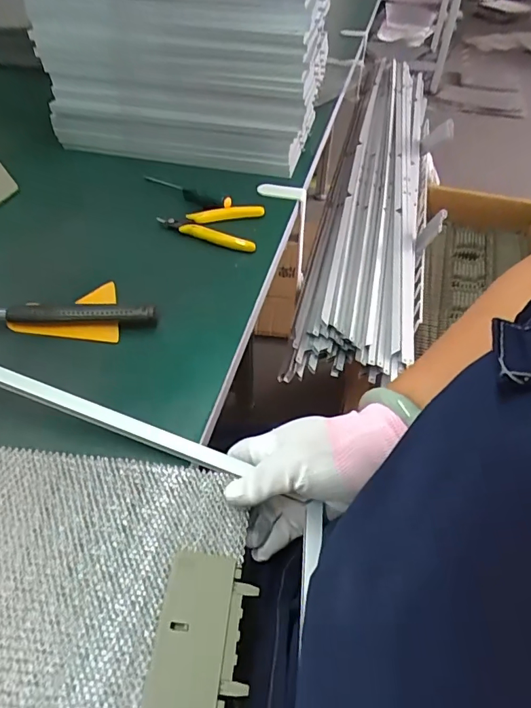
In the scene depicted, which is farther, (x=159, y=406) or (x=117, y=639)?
(x=159, y=406)

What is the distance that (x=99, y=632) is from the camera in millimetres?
278

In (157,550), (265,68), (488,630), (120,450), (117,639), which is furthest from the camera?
(265,68)

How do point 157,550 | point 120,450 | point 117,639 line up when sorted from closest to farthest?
1. point 117,639
2. point 157,550
3. point 120,450

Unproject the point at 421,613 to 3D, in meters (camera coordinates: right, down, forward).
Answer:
(0.056, 0.093, 0.168)

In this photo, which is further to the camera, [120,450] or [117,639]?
[120,450]

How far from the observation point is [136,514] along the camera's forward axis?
0.322m

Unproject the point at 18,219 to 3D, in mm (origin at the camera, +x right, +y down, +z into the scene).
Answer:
(-305, -167, 579)

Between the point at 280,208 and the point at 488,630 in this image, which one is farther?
the point at 280,208

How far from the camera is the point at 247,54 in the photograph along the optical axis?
52.5 centimetres

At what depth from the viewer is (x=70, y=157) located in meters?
0.657

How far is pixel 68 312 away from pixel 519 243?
90.6 centimetres

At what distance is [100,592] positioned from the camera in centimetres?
29.1

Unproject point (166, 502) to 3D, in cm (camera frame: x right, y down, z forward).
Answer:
(-6.9, 10.4, 32.9)

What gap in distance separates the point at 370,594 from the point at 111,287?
386 mm

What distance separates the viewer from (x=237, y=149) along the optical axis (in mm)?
606

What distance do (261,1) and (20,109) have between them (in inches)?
13.85

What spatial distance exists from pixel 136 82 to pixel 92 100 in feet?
0.233

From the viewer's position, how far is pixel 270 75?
53.1cm

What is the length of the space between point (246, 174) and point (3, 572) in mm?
513

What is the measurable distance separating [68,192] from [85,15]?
22.0 centimetres

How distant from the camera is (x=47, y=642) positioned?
27.3 cm

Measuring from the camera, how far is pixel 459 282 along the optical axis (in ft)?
3.013
